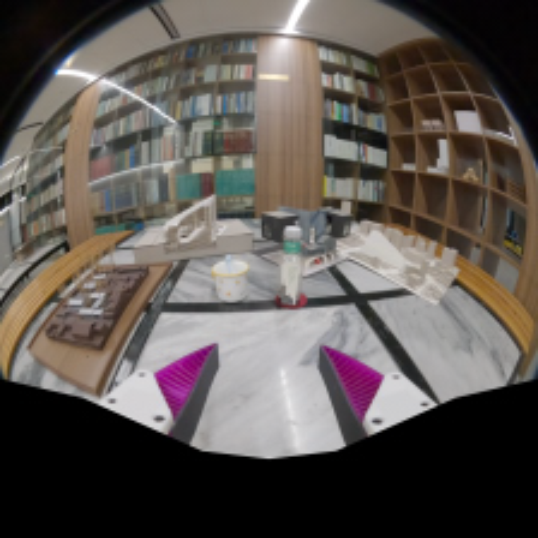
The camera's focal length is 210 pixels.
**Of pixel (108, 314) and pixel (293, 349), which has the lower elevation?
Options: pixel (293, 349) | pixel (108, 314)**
pixel (293, 349)

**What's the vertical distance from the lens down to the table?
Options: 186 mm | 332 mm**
332 mm

